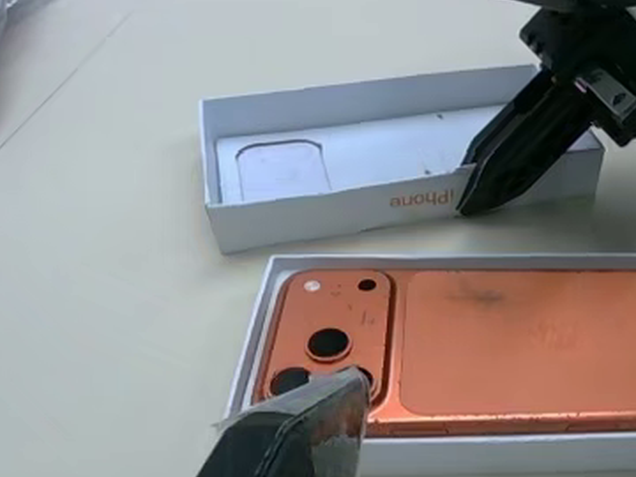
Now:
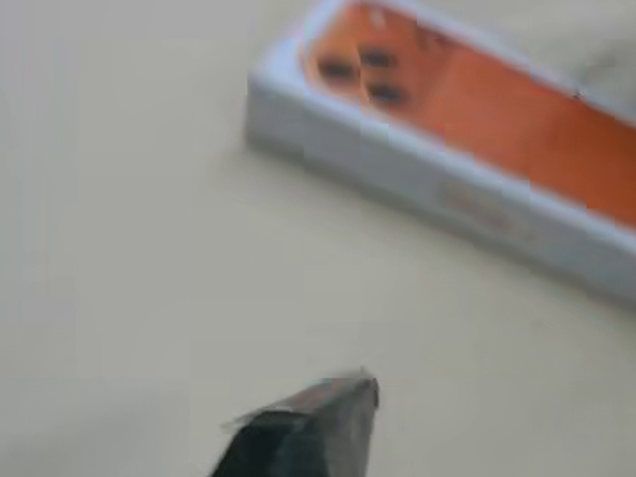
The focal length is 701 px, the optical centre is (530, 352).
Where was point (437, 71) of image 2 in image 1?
moved
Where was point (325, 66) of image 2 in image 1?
moved
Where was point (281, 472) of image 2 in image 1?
on the gripper
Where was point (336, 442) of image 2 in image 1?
on the gripper
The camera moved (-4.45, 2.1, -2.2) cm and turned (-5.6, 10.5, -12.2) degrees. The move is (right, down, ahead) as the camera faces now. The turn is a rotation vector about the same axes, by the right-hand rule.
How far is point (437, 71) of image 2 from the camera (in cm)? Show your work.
Same point in image 1: it moved, so can't triangulate
Depth by eye ≈ 24.4 cm
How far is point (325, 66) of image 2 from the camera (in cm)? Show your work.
Same point in image 1: it moved, so can't triangulate
Depth by eye ≈ 22.5 cm
